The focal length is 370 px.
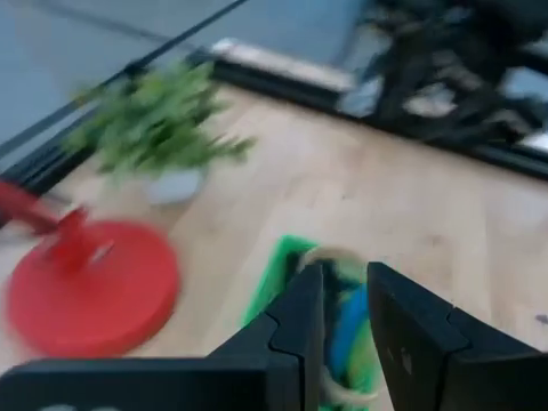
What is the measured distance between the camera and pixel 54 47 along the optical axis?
2.47 metres

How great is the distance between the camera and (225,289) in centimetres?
38.5

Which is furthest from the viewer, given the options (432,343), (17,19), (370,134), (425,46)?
(17,19)

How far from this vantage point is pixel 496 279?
16.77 inches

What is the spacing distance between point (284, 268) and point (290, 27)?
10.520 feet

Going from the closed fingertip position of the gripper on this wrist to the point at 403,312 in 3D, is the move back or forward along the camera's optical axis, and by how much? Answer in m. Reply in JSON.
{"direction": "back", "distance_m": 0.036}

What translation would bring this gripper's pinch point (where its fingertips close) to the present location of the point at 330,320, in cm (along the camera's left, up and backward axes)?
(-3.0, -8.0, -21.1)

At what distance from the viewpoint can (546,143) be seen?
0.65 meters

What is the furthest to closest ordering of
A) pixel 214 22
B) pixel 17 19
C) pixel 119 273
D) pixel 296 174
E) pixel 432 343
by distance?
pixel 214 22 > pixel 17 19 > pixel 296 174 > pixel 119 273 > pixel 432 343

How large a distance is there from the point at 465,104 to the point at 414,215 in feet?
0.69

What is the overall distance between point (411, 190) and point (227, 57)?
0.43 metres

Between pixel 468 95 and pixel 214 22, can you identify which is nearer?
pixel 468 95

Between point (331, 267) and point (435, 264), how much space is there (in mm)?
156

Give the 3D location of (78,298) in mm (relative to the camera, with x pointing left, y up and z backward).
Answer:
(168, -81, -334)

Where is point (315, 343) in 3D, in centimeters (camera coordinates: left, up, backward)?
(-0.8, -2.7, -7.3)

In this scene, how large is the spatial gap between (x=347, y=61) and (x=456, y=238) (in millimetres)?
2659

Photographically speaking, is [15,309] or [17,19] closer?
[15,309]

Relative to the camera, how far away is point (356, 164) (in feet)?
1.82

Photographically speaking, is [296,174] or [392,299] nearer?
[392,299]

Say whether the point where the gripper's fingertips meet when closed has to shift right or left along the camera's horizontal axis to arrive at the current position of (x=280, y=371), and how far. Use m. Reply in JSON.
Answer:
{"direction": "left", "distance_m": 0.020}

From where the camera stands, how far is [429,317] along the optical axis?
6.8 centimetres

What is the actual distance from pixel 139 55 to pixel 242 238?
2492 mm

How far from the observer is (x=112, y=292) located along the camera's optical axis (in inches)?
13.41

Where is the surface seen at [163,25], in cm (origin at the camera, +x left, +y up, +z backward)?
(83.1, 137.0, -290.3)

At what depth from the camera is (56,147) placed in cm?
48.8

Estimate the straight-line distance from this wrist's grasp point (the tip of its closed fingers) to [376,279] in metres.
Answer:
0.02

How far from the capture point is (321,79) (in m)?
0.71
